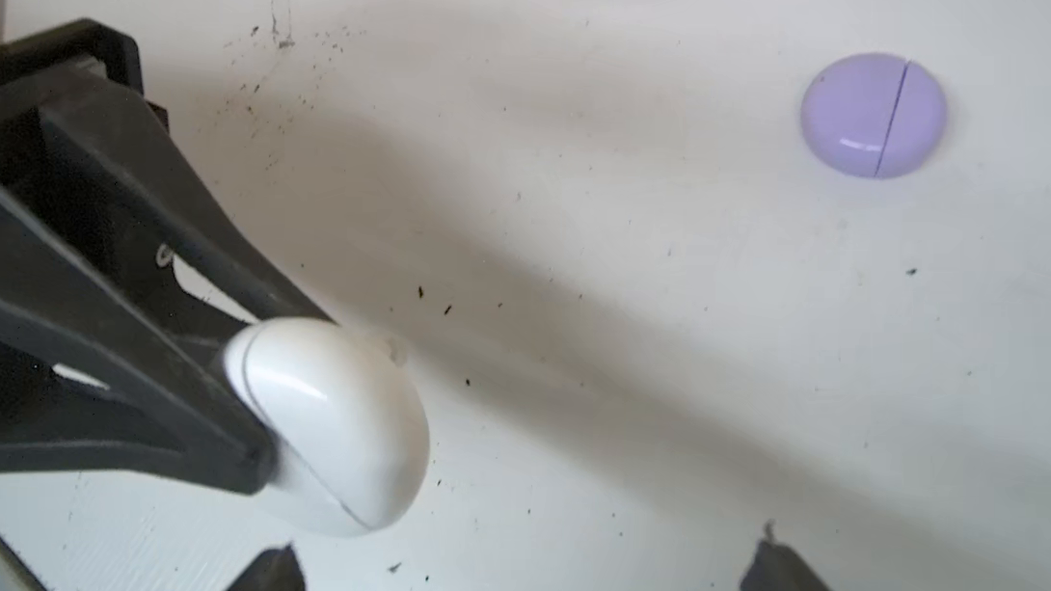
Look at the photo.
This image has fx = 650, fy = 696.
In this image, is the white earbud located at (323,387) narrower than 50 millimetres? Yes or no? Yes.
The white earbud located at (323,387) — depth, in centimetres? 12.2 centimetres.
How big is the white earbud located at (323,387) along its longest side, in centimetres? 4.2 centimetres.
